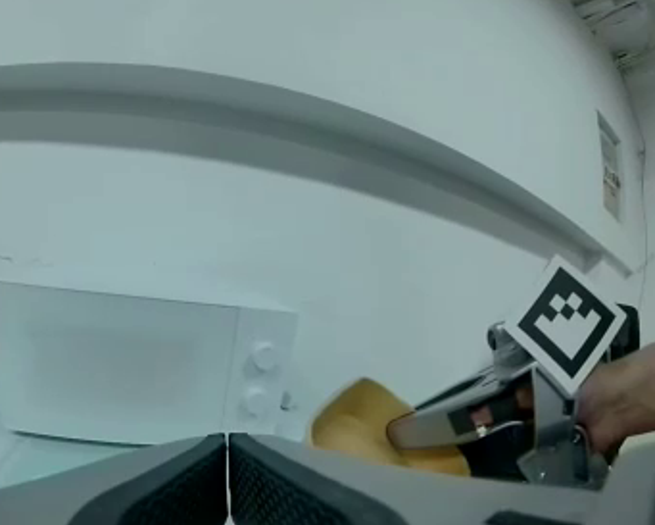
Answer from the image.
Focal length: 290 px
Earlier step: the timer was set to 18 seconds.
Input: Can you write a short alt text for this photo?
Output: A hand holds a gripper device with a black and white square marker near a yellow object, with a white microwave-like appliance against a white wall.
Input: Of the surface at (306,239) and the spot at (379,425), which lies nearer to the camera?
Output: the spot at (379,425)
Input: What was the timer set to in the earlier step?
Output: 18 seconds
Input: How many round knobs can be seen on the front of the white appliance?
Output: There are two round knobs.
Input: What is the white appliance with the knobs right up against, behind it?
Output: A white wall
